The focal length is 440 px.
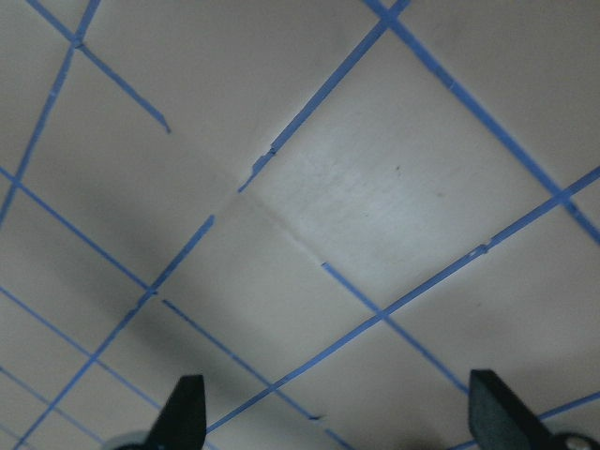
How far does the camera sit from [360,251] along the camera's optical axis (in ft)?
1.70

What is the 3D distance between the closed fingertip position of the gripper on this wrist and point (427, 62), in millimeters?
334

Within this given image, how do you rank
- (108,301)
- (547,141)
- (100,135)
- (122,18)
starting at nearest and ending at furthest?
(547,141) → (122,18) → (100,135) → (108,301)

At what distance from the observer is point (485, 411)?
133mm

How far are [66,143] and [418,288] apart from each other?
18.74 inches

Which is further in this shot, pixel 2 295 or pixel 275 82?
pixel 2 295

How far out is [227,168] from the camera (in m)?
0.51

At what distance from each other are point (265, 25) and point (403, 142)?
0.18 metres

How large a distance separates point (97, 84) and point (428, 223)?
0.41 meters

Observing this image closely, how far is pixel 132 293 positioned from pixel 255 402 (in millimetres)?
265

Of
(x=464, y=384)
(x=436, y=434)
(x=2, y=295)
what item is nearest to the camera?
(x=464, y=384)

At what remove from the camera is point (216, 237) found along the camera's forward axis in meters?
0.57

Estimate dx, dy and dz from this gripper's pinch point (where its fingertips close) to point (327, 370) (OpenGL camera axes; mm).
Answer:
(26, -154, -474)

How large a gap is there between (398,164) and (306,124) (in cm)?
10.6

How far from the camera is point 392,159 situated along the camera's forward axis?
0.45 metres

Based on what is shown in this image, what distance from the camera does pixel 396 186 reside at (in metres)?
0.47

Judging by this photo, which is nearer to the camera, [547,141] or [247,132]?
[547,141]

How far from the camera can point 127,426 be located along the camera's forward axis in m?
0.86

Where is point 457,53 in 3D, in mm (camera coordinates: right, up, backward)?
(140, 154, -391)

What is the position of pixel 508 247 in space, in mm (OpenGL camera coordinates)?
(223, -25, -470)

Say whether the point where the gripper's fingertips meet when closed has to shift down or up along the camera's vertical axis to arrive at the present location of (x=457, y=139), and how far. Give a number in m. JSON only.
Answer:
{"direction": "up", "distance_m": 0.142}

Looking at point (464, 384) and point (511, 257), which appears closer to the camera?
point (511, 257)

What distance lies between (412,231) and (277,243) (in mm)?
165

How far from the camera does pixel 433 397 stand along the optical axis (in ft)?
1.99

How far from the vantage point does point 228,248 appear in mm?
571

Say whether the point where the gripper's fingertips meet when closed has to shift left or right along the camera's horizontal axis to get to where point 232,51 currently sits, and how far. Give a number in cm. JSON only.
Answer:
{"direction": "left", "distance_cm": 8.3}

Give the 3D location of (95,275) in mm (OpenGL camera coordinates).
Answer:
(-314, -76, -662)
